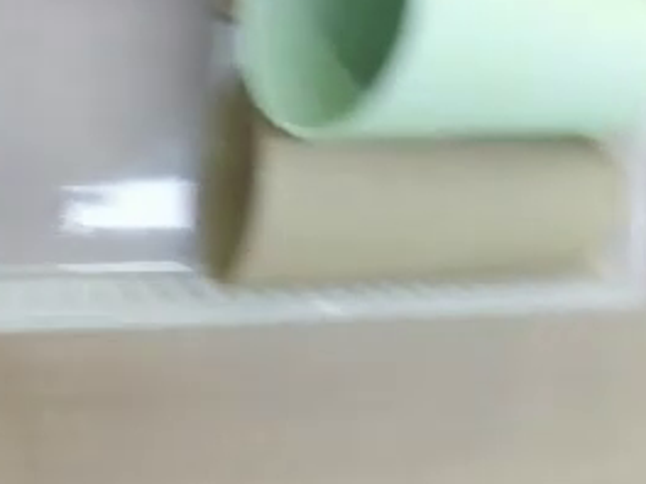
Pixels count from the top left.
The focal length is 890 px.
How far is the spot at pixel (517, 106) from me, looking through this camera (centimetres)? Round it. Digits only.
30
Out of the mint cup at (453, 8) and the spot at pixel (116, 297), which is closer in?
mint cup at (453, 8)
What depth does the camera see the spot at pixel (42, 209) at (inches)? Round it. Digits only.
14
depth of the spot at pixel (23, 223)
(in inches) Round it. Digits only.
14
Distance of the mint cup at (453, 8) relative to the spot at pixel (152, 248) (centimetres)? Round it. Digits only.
18
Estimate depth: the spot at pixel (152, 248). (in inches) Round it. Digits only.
15
